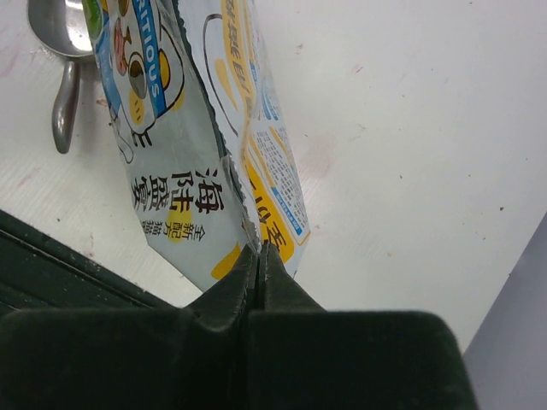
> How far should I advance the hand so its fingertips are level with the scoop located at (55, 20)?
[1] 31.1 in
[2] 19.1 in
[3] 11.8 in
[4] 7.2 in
[3]
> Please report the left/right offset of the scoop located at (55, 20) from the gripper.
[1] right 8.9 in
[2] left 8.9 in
[2]
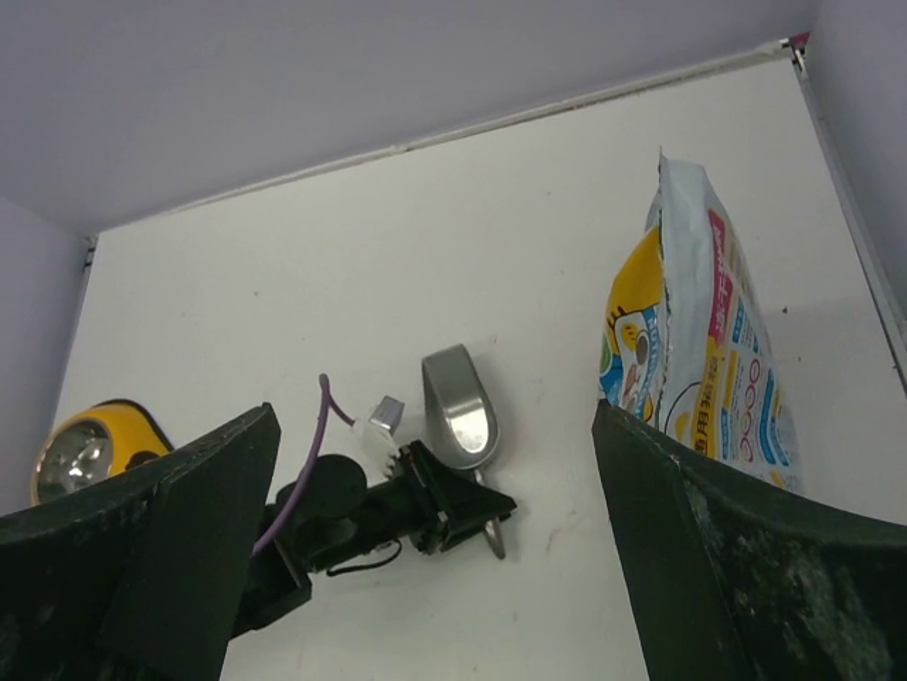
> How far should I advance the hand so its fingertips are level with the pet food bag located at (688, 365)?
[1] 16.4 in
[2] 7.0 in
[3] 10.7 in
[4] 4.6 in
[4]
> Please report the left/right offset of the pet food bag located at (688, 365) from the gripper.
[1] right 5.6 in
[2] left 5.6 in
[1]
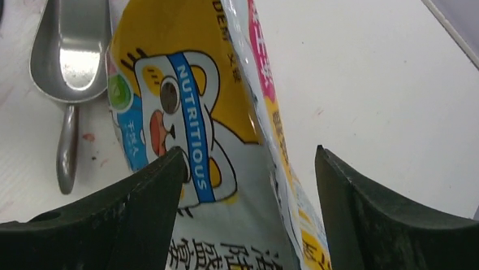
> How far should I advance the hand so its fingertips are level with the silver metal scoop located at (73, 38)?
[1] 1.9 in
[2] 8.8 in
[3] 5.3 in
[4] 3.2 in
[2]
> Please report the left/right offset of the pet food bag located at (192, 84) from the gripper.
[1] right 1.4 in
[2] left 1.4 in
[2]
